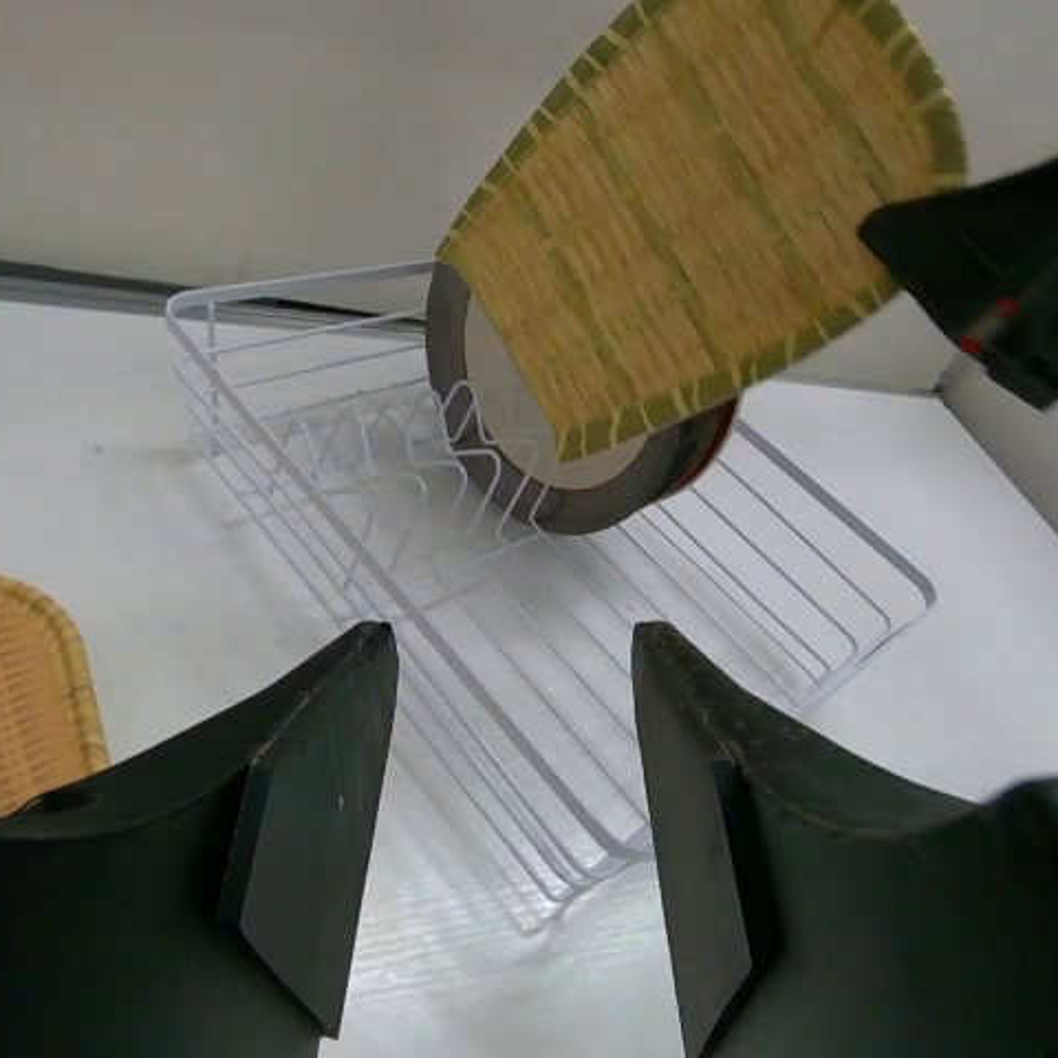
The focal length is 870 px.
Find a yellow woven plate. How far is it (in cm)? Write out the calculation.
Pixel: (657, 247)
Endpoints: (490, 317), (927, 56)
Apparent size = √((927 - 490)² + (317 - 56)²) = 509 px
Actual size ≈ 20.9 cm
Distance from the camera = focal length × actual size / apparent size = 870 × 20.9 / 509 = 35.7 cm
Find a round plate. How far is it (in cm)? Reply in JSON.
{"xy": [589, 494], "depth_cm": 56.4}
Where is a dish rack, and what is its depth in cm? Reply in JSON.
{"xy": [320, 419], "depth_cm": 63.8}
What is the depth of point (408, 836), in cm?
44.0
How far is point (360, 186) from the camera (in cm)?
67.1
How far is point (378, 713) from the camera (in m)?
0.135
